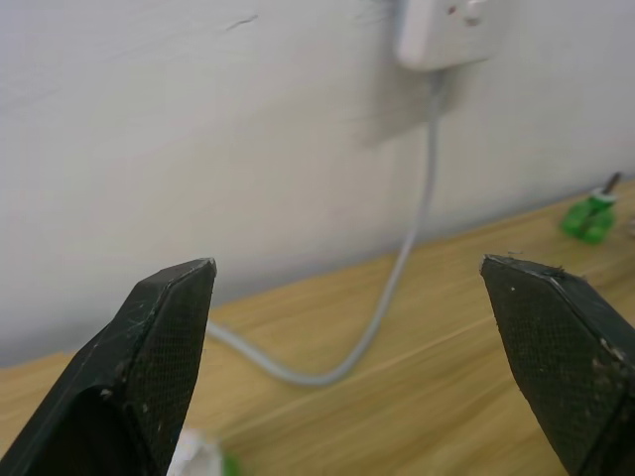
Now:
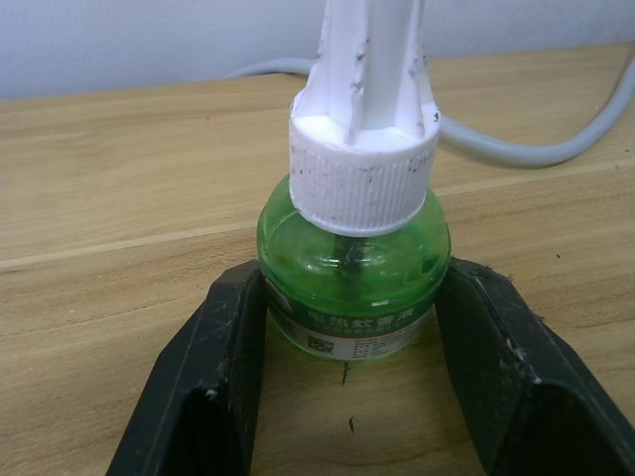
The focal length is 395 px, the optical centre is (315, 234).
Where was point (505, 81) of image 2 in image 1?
[308, 309]
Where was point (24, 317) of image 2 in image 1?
out of view
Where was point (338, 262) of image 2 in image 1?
out of view
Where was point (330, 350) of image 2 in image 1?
out of view
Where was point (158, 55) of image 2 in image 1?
[57, 318]
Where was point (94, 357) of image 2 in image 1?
out of view
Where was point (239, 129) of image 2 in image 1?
hidden
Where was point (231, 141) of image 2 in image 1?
hidden
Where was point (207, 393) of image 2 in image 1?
on the gripper
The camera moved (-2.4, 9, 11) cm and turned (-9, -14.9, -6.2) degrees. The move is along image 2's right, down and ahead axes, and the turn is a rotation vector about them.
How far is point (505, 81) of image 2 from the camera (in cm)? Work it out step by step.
Match in image 1: (308, 309)
Lens distortion: small
Corrected for the turn = (308, 309) rotated by (9, 14.9, 6.2) degrees = (407, 251)
Disparity in y = 251 − 81 = 170 px
Pixels from centre = 251 − 234 = 17 px
Depth = (focal length × move down − pixels from centre × move ahead) / disparity = (395 × 9 − 17 × 11) / 170 = (3555 − 187) / 170 = 3368 / 170 = 19.8 cm
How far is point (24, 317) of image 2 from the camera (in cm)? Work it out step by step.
Match in image 1: out of view, so can't triangulate
Depth by eye ≈ 10.2 cm
